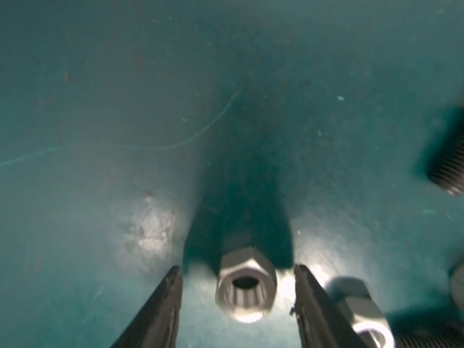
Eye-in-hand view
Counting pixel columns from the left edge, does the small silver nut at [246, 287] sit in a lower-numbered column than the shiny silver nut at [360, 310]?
Yes
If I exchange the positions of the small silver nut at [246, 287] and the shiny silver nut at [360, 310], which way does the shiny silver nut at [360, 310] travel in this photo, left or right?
Left
